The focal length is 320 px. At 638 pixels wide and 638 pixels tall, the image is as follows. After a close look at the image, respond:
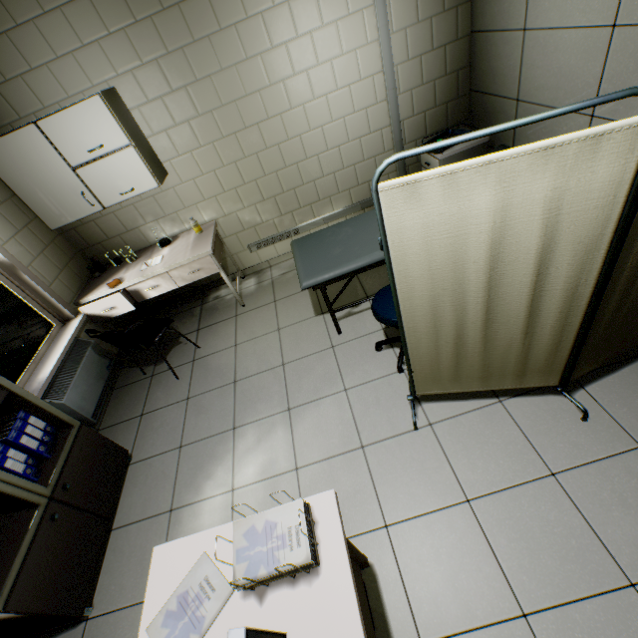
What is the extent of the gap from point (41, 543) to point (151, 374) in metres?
1.82

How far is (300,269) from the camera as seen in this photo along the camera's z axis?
9.08 ft

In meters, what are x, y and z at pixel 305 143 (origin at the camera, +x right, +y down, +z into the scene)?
(-0.15, -1.92, 3.48)

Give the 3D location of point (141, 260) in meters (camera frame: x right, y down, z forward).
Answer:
(-2.04, -0.67, 3.65)

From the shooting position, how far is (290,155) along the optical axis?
3.53 metres

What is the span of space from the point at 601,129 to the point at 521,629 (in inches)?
81.8

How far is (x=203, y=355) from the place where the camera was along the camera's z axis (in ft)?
11.5

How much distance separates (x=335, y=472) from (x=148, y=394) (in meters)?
2.23

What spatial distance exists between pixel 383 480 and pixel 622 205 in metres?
1.86

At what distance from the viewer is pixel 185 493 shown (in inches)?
95.6

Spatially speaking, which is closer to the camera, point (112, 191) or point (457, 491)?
point (457, 491)

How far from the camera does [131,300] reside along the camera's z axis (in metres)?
3.51

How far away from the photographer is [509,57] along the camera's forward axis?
275 cm

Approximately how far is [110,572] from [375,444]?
203cm

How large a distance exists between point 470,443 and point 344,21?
3676 millimetres

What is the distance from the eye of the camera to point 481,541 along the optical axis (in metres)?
1.71

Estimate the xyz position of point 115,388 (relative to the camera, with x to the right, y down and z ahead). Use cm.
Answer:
(-228, 78, 357)

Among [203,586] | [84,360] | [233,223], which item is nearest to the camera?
[203,586]

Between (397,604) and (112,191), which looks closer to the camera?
(397,604)

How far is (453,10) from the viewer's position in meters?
2.98

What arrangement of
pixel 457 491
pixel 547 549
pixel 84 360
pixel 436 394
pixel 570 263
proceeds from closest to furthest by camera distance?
pixel 570 263
pixel 547 549
pixel 457 491
pixel 436 394
pixel 84 360

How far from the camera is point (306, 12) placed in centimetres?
281

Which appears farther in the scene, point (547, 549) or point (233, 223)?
point (233, 223)
